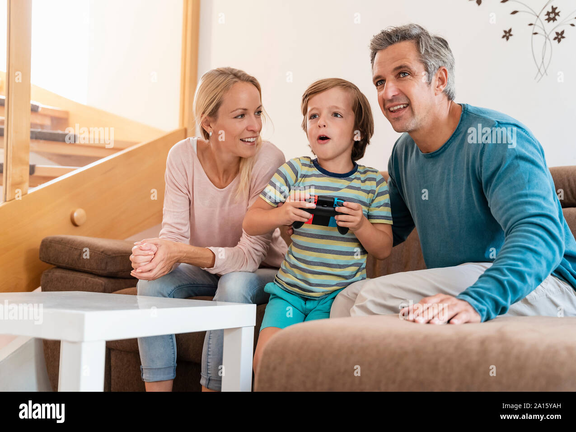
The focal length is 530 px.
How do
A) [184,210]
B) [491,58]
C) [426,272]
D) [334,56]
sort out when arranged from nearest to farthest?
[426,272], [184,210], [491,58], [334,56]

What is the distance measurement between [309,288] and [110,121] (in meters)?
1.79

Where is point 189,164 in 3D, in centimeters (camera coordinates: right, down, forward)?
(-32, -17, 169)

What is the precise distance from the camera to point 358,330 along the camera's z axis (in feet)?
2.31

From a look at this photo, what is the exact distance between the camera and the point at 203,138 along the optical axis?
178 cm

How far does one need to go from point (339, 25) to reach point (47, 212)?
166 centimetres

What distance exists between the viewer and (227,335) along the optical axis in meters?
1.12

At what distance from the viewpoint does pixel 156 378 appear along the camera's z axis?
1.40 metres

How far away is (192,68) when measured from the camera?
3.12 meters

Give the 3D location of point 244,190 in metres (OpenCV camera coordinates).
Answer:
(-0.14, -0.08, 1.65)

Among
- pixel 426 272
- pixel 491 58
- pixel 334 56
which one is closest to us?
pixel 426 272

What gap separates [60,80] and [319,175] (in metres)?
1.55

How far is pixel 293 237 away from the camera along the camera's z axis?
144 centimetres

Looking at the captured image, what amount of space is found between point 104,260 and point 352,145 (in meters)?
0.95

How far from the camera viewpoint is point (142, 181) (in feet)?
9.23

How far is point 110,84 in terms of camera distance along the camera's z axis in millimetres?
2726

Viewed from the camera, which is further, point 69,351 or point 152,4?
point 152,4

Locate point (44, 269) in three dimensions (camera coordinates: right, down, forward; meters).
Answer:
(-1.02, 0.22, 2.21)

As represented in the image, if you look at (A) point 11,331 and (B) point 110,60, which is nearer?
(A) point 11,331

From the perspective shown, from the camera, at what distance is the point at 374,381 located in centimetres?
67

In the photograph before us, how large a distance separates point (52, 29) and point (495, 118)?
6.44 ft

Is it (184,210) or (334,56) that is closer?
(184,210)

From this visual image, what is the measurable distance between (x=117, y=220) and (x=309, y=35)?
1.38m
